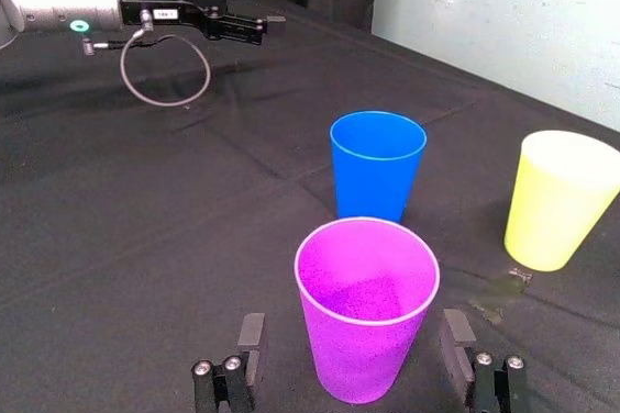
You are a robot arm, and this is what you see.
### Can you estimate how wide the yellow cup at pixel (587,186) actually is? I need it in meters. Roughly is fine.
0.06

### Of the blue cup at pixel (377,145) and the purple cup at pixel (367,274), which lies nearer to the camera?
purple cup

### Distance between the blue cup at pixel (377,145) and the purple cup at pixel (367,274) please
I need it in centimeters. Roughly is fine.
12

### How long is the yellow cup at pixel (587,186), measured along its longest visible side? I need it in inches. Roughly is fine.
4

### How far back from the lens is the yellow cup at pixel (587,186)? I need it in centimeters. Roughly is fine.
25

